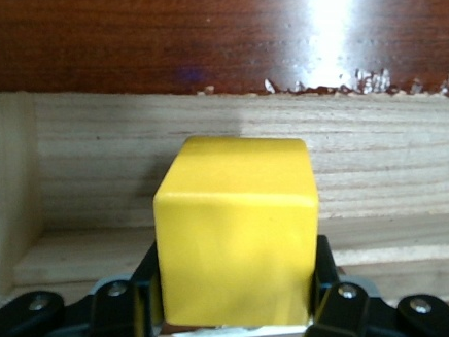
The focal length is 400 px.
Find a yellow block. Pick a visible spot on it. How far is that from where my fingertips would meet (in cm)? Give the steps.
Where the fingertips would meet: at (245, 257), depth ≈ 16.4 cm
Yellow block: at (235, 200), depth ≈ 12.0 cm
Forward = object depth - fingertip depth = 12.0 - 16.4 = -4.4 cm
Right of the fingertips ≈ 0.0 cm
Down from the fingertips ≈ -3.3 cm
Straight-line distance = sqrt(forward^2 + right^2 + down^2) = sqrt((-4.4)^2 + 0.0^2 + (-3.3)^2) = 5.5 cm
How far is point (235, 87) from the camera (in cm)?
13.9
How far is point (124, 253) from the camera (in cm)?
20.7
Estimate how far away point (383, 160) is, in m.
0.247
